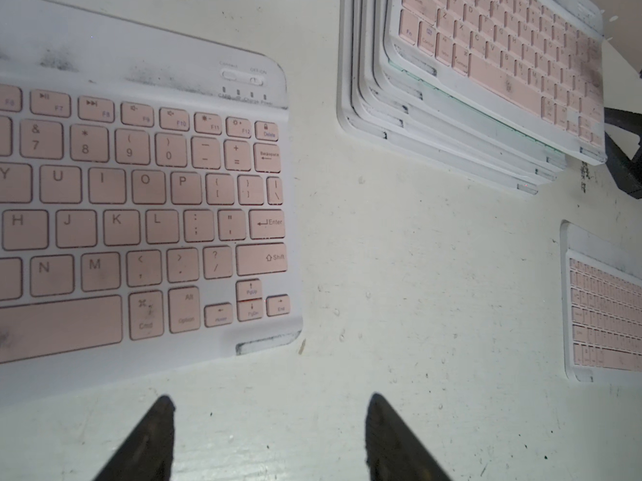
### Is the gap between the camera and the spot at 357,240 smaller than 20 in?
yes

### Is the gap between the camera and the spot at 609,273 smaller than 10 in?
no

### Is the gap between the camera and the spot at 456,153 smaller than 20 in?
yes

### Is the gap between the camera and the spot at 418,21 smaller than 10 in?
yes

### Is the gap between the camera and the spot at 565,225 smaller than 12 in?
no

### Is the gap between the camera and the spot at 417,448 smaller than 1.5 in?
no

